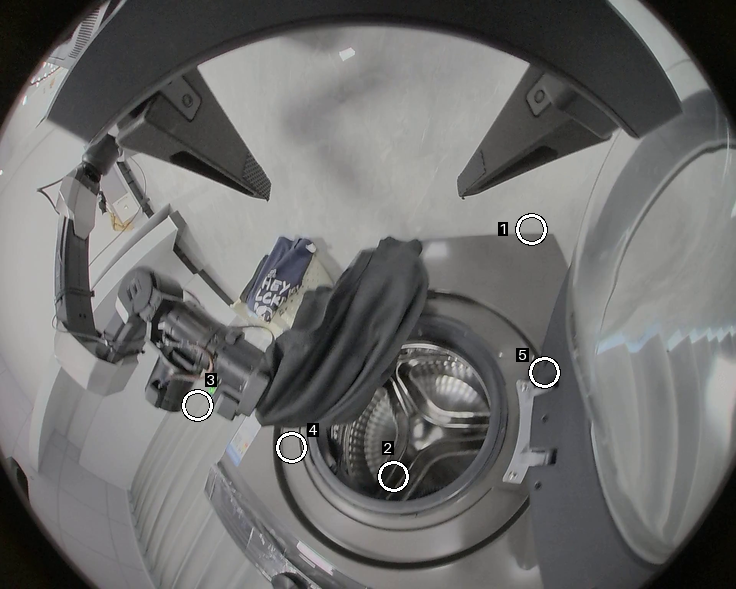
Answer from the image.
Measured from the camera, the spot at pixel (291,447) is 279 mm away.
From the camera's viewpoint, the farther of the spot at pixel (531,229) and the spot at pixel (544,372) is the spot at pixel (531,229).
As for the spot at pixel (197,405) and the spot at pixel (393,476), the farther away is the spot at pixel (197,405).
